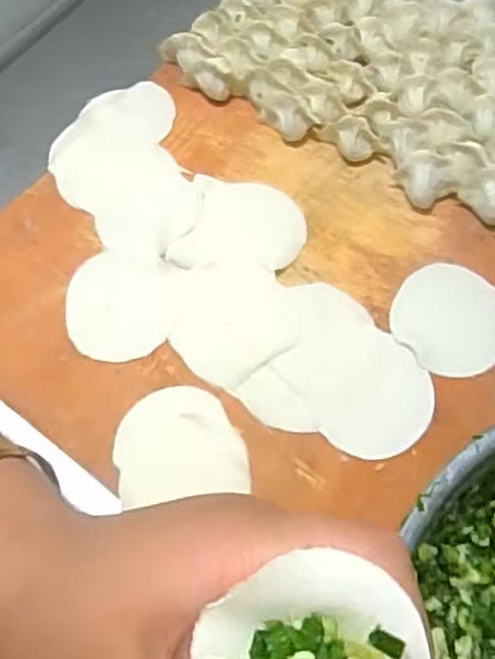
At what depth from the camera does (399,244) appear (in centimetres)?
48.7

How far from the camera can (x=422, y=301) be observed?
47.1cm

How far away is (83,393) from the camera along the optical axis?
1.506ft

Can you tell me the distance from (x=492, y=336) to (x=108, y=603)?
334 millimetres

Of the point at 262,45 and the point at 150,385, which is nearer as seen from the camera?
the point at 150,385

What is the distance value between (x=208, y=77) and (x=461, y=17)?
215 millimetres

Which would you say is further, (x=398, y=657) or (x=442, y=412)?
(x=442, y=412)

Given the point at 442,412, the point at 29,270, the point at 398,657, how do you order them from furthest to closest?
the point at 29,270 → the point at 442,412 → the point at 398,657

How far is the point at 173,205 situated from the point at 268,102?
0.109 m

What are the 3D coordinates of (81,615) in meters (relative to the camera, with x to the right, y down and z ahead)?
(-0.041, 0.067, 0.197)

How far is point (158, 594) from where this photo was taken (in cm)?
19.6

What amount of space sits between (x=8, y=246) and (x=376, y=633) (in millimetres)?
389

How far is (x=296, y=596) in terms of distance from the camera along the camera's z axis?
19.6 cm

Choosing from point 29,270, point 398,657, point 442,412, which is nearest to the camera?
point 398,657

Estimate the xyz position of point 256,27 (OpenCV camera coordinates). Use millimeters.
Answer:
(6, -245, 526)

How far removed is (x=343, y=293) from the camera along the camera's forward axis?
0.477 metres

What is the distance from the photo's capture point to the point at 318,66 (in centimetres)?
52.3

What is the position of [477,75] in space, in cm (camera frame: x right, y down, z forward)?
(17.9, -19.8, 50.5)

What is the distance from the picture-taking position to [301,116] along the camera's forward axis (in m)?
0.499

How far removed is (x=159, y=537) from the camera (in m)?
0.209

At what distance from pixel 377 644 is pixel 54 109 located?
47.3 centimetres

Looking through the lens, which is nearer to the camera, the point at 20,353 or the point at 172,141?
the point at 20,353

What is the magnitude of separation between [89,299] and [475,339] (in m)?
0.257
